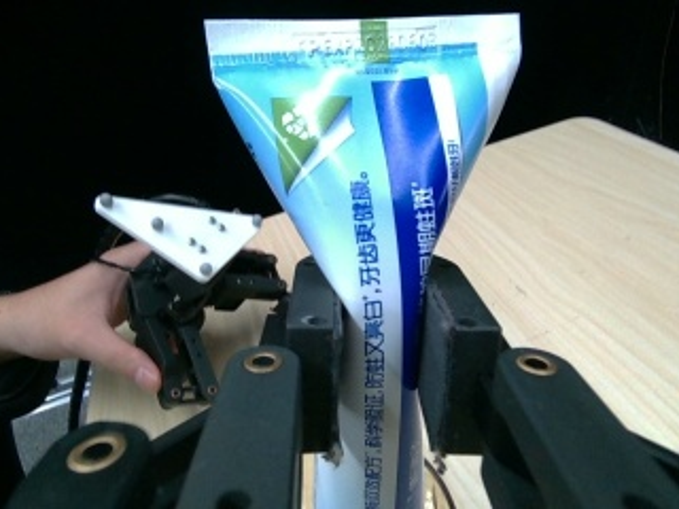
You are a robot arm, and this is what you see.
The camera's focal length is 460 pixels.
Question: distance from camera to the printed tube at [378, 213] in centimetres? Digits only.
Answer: 8.1

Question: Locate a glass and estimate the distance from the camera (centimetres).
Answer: Can't see any glass.

